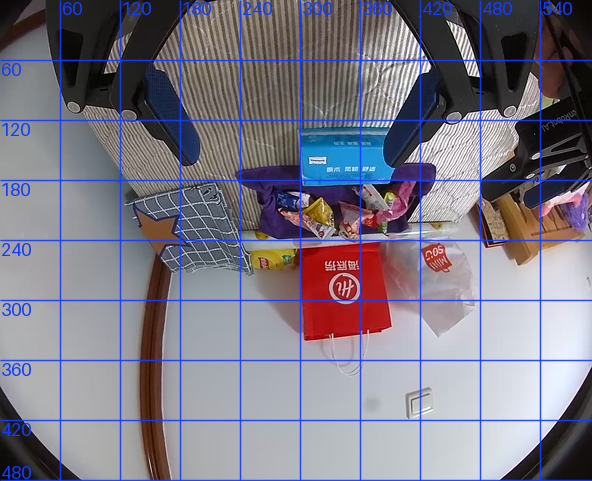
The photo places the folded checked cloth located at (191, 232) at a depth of five hundred thirty-six millimetres.
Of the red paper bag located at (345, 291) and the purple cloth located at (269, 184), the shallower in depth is the purple cloth.
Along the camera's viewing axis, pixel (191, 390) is five hundred millimetres out.
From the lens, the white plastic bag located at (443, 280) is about four hundred ninety-six millimetres away.
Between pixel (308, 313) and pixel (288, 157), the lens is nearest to pixel (288, 157).
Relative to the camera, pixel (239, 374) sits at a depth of five hundred thirty-seven millimetres.
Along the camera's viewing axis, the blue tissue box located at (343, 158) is three hundred nineteen millimetres out.
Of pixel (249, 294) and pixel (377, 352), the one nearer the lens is pixel (377, 352).
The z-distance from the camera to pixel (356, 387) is five hundred two millimetres.
